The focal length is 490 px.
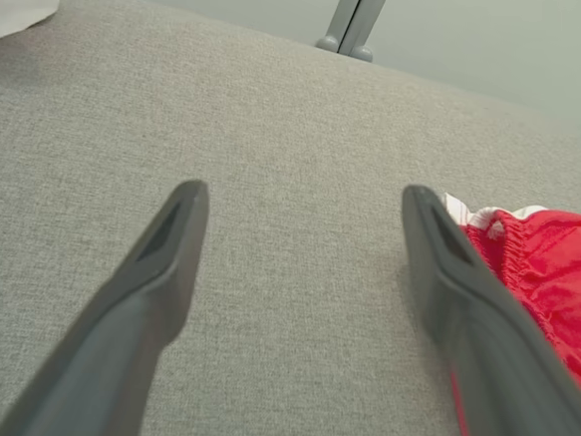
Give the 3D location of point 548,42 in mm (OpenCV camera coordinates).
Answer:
(476, -323, 862)

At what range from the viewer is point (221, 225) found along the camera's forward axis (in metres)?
0.267

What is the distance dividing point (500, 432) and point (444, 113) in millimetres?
431

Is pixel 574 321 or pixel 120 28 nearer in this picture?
pixel 574 321

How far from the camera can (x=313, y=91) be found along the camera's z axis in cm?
40.1

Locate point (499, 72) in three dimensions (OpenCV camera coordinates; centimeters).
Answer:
(40.0, -27.9, 90.4)

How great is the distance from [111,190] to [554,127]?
49.4cm

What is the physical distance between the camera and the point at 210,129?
0.316 m

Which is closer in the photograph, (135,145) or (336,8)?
(135,145)

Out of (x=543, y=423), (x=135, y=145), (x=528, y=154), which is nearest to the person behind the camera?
(x=543, y=423)

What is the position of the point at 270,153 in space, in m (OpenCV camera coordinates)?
(-0.013, -0.044, 0.320)

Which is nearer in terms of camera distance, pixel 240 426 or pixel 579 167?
pixel 240 426

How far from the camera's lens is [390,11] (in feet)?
2.655

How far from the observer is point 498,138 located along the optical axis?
458 millimetres

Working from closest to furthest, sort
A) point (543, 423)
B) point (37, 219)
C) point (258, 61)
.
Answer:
1. point (543, 423)
2. point (37, 219)
3. point (258, 61)

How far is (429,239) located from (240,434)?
154 millimetres

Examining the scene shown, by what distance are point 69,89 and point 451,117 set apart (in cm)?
33.4

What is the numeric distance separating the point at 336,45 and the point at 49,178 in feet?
2.261

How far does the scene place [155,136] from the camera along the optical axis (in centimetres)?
29.5

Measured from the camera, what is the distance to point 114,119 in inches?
11.52

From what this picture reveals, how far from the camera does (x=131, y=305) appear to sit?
74mm

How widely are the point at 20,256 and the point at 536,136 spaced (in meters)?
0.482

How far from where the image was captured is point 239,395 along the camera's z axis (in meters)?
0.217
